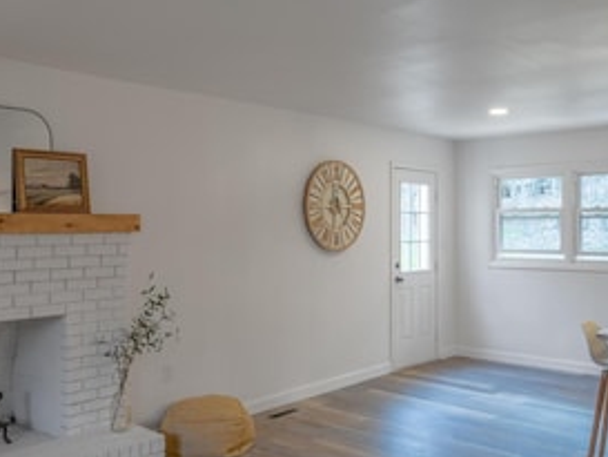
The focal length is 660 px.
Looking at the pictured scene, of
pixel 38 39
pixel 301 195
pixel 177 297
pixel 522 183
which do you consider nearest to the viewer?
pixel 38 39

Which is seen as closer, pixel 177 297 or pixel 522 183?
pixel 177 297

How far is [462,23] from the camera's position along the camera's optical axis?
3121 mm

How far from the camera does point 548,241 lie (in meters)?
6.83

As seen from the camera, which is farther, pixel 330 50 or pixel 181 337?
pixel 181 337

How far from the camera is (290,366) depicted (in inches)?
220

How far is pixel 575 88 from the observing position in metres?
4.53

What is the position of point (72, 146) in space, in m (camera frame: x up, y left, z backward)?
(0.52, 1.45, -4.16)

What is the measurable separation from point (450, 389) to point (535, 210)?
2.19 metres

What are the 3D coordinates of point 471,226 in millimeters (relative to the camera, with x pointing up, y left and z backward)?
(26, -1873, -7373)

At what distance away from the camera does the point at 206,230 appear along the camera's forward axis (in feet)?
16.2

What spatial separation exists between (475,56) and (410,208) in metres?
3.28

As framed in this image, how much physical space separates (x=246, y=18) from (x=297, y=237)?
9.01ft

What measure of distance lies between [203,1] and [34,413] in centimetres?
277

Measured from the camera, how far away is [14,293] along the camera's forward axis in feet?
12.3

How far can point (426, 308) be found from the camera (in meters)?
7.09

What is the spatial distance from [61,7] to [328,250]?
342 cm

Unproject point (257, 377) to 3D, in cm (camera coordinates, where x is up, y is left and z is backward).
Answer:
(-120, 37, -531)

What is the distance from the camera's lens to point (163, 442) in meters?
4.06

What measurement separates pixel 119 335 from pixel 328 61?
2.15 meters

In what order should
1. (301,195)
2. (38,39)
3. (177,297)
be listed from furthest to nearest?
(301,195), (177,297), (38,39)

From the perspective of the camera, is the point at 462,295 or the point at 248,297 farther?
the point at 462,295

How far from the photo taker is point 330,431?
15.8 feet
